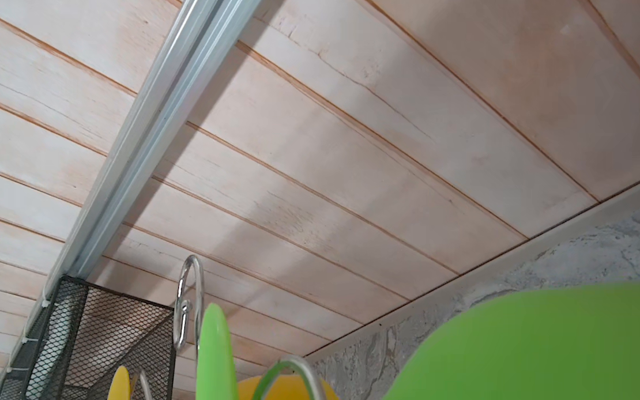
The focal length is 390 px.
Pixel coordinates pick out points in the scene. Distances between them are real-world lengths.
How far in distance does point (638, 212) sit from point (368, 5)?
0.284m

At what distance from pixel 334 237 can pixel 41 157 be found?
293 millimetres

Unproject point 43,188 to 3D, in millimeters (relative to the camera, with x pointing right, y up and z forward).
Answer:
(-261, 11, 320)

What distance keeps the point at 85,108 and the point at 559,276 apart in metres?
0.434

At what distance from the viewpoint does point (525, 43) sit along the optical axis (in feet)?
0.985

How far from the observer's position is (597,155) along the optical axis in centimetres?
38.4

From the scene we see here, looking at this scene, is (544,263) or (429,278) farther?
(429,278)

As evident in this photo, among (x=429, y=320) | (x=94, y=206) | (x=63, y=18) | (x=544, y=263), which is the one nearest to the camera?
(x=63, y=18)

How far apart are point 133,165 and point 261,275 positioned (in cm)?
23.2

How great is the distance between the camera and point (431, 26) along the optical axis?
27.9cm

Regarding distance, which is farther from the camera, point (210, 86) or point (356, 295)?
point (356, 295)

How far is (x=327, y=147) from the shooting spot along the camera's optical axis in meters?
0.337

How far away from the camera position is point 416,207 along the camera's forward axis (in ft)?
1.333

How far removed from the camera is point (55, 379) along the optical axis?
0.927ft

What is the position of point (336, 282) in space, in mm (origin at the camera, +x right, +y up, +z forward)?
(15, -95, 486)

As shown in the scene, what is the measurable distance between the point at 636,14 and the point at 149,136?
1.053ft

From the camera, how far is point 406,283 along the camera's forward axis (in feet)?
1.642

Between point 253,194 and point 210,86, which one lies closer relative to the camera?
point 210,86

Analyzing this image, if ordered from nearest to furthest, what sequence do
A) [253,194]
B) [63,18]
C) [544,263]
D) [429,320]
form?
[63,18] < [253,194] < [544,263] < [429,320]

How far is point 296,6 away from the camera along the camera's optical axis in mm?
253

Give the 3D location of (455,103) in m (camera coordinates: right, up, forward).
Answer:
(0.097, 0.068, 0.326)

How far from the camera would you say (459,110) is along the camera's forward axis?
33.1 centimetres

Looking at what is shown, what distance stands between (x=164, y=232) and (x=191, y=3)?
9.87 inches
